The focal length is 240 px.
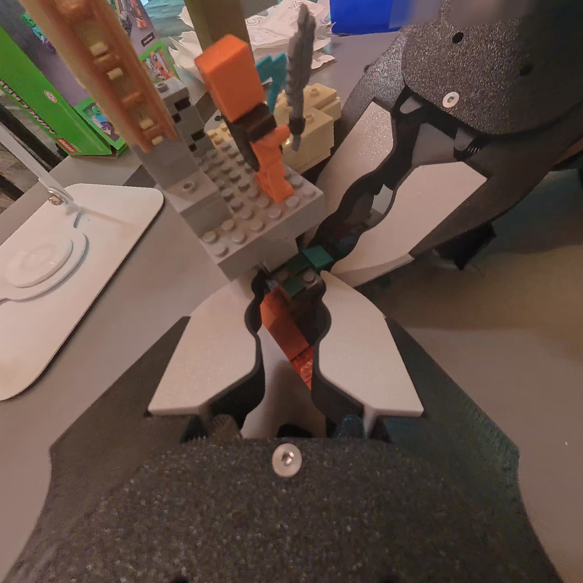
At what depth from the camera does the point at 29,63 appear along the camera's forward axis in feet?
0.807

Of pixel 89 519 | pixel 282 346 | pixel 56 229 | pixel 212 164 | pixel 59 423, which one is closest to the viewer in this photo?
pixel 89 519

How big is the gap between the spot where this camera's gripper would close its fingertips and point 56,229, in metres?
0.284

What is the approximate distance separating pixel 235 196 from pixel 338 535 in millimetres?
102

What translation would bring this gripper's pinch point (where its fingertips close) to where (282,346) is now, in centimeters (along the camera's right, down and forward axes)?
(-0.4, 4.2, 0.1)

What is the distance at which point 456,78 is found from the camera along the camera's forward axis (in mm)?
100

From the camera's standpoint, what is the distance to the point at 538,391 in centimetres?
13.2

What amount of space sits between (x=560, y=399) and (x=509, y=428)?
0.106 feet

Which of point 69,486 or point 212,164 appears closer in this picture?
point 69,486

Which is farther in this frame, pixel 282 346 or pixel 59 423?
pixel 59 423

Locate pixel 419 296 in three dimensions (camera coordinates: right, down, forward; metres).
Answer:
(0.088, 0.004, 0.168)

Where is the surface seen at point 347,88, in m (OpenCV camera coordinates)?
(0.073, -0.264, 0.319)

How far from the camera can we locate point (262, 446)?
5.1 cm

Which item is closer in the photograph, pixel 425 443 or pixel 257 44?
pixel 425 443

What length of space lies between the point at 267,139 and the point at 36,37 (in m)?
0.366

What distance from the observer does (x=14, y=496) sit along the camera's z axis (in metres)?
0.148

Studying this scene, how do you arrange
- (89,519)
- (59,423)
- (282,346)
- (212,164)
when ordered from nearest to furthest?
1. (89,519)
2. (212,164)
3. (282,346)
4. (59,423)

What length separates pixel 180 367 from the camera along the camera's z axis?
0.072 metres

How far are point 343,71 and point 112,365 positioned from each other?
17.68 inches

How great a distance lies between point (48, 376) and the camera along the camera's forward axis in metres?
0.184

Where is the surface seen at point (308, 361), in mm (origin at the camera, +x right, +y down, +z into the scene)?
(10, 42, 147)

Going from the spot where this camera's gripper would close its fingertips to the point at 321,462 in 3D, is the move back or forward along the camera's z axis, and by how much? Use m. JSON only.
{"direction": "back", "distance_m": 0.095}

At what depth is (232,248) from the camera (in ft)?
0.284

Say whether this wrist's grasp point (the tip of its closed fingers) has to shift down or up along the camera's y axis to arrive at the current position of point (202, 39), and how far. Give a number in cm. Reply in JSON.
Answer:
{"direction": "up", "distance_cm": 8.9}

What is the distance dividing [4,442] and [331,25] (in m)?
0.608

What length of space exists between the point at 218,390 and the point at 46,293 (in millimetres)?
257

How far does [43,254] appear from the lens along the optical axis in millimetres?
237
